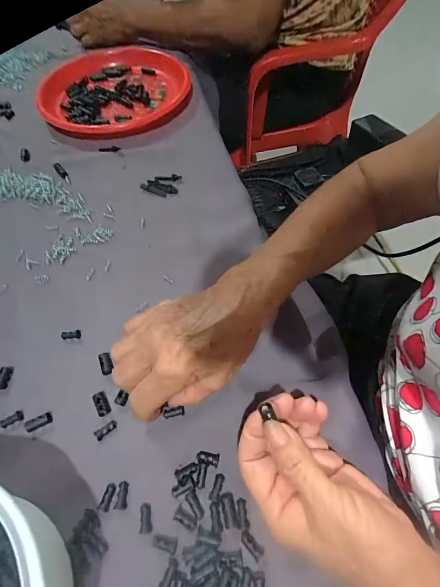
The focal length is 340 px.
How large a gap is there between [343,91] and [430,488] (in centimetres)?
78.6

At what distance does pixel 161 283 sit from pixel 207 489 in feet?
0.613

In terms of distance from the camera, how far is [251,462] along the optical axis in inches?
8.68

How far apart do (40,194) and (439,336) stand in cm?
44.0

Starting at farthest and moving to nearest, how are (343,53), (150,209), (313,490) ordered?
(343,53), (150,209), (313,490)

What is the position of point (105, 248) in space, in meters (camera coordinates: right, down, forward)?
(-0.125, -0.049, 0.371)

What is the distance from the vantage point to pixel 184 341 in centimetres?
22.3

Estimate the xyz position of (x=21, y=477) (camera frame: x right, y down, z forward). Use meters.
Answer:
(-0.149, 0.138, 0.256)

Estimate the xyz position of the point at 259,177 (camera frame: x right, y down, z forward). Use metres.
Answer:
(0.074, -0.215, 0.635)

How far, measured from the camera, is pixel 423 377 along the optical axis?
26.4 centimetres

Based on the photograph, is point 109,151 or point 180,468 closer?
point 180,468

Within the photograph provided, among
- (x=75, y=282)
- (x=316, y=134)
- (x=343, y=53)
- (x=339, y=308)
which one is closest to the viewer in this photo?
(x=75, y=282)

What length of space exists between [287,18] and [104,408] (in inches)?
26.49

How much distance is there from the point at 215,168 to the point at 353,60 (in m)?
0.467

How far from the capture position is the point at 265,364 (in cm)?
28.5

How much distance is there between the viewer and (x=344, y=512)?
0.183m

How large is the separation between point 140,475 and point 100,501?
31 millimetres

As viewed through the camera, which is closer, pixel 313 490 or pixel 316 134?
pixel 313 490

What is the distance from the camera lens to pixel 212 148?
0.432 meters

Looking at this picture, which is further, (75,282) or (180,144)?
(180,144)

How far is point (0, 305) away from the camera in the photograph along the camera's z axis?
0.337m

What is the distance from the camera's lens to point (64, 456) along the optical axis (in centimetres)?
26.3

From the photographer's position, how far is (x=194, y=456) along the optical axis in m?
0.260
